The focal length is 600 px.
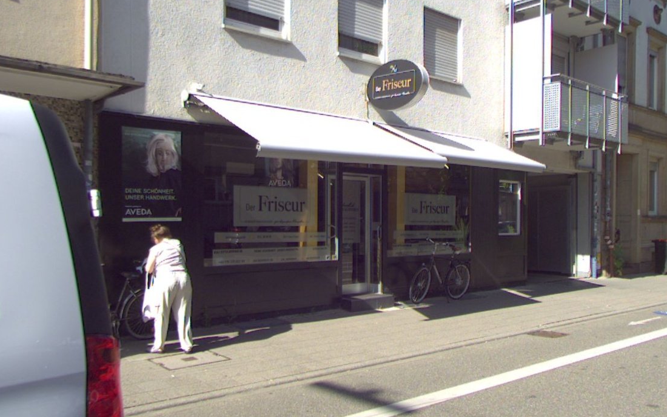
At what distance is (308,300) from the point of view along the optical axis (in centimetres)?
973

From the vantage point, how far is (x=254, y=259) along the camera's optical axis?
909cm

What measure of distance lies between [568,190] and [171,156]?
1224 cm

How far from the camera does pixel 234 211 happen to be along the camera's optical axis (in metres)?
8.80

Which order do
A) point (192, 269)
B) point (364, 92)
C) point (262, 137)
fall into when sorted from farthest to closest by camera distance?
point (364, 92)
point (192, 269)
point (262, 137)

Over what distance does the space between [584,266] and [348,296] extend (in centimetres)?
906

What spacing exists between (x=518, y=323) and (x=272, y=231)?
13.3ft

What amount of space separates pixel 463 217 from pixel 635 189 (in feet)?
27.7

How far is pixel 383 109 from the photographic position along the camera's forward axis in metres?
11.0

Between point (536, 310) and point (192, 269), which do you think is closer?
point (192, 269)

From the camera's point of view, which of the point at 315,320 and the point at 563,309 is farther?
the point at 563,309

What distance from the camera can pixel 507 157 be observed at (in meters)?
10.9

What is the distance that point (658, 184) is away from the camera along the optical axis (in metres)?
19.6

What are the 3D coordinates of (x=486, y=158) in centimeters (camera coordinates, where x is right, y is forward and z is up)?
(262, 1045, 83)

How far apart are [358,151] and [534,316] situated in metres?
4.54

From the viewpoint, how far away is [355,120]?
9.94 meters

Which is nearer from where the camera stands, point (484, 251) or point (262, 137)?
point (262, 137)

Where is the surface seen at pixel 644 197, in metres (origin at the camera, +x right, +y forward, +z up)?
(9.27, 18.19, 0.32)

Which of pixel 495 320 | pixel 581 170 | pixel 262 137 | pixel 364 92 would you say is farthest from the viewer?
pixel 581 170

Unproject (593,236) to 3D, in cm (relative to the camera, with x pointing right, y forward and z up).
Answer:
(698, 1633, -73)

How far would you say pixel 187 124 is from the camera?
8290 mm

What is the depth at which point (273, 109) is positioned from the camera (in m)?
8.80

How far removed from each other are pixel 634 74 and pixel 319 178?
12.7 metres
